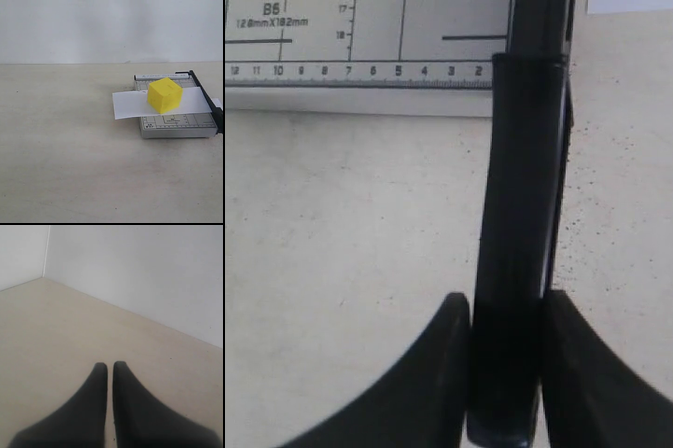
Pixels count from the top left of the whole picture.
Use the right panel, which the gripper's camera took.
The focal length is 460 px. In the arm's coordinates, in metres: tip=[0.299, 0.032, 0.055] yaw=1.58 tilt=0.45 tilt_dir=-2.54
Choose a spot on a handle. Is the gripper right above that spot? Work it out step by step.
Handle: pixel (517, 187)
Where the gripper would land: (504, 327)
Error right in the picture ≈ 0.006 m
Error up in the picture ≈ 0.036 m
Picture right, in the arm's axes = (cos(yaw), sin(yaw)) = (cos(1.58), sin(1.58)) = (-0.009, 1.000)
Picture up, in the arm's axes = (-sin(yaw), cos(yaw)) = (-1.000, -0.009)
Move = error right * picture right + error up * picture up = 0.006 * (-0.009, 1.000) + 0.036 * (-1.000, -0.009) = (-0.036, 0.006) m
Goal = tip + move = (0.299, 0.032) + (-0.036, 0.006) = (0.263, 0.038) m
Length of the move = sqrt((-0.036)^2 + 0.006^2) = 0.036 m
Lined up (within 0.02 m)? 0.036 >= 0.02, so no
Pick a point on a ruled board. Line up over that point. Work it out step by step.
Ruled board: pixel (350, 56)
Where the gripper would land: (504, 327)
Error right in the picture ≈ -0.067 m
Error up in the picture ≈ 0.087 m
Picture right, in the arm's axes = (cos(yaw), sin(yaw)) = (cos(1.58), sin(1.58)) = (-0.009, 1.000)
Picture up, in the arm's axes = (-sin(yaw), cos(yaw)) = (-1.000, -0.009)
Move = error right * picture right + error up * picture up = -0.067 * (-0.009, 1.000) + 0.087 * (-1.000, -0.009) = (-0.086, -0.068) m
Goal = tip + move = (0.299, 0.032) + (-0.086, -0.068) = (0.213, -0.036) m
Length of the move = sqrt((-0.086)^2 + (-0.068)^2) = 0.110 m
Lined up to begin with (within 0.02 m)? 0.110 >= 0.02, so no
